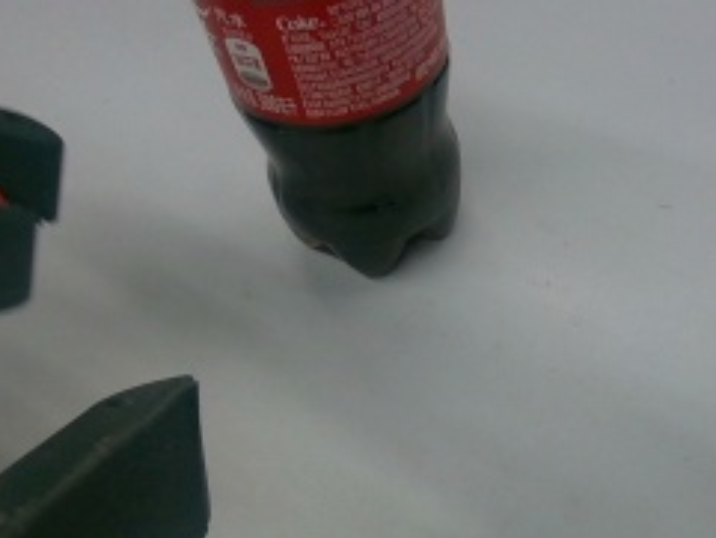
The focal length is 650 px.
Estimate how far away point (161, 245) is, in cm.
24.3
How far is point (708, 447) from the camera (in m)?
0.182
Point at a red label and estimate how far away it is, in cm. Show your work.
Pixel: (328, 60)
Opposite edges: (218, 62), (444, 62)
Span in pixels = 444 - 218 = 226 px
Physical span ≈ 5.6 cm
Depth = focal length * physical span / span in pixels = 650 * 5.6 / 226 = 16.1 cm
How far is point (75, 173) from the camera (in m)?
0.270
